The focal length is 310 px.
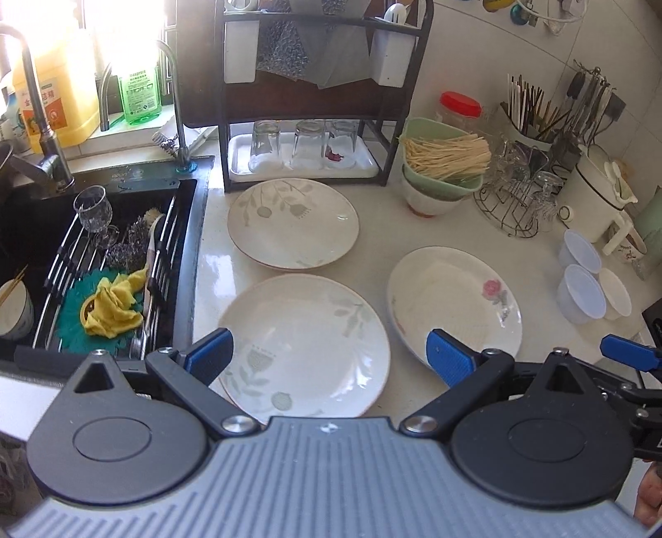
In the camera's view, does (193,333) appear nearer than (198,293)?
Yes

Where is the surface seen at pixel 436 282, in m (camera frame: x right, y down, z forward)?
(0.150, 0.031, 0.429)

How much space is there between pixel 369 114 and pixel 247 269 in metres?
0.35

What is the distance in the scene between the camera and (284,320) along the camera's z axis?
356 mm

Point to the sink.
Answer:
(25,232)

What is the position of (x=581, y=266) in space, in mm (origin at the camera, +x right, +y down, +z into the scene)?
(475, 13, 456)

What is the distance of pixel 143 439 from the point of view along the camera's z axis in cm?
4.7

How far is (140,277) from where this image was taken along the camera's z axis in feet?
1.41

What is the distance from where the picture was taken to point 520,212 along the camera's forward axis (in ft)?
1.95

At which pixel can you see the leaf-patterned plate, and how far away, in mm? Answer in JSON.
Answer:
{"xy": [306, 344], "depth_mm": 347}

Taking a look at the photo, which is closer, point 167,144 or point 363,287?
point 363,287

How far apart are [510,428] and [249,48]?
44.1 cm

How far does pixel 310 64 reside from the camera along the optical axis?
0.38 meters

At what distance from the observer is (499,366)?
0.280 ft

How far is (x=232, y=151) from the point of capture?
0.54 meters

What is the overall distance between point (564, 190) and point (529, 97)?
26.1 centimetres

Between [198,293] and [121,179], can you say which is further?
[121,179]

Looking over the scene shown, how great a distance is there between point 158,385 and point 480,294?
43.9 centimetres

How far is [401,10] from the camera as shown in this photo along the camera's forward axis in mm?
332
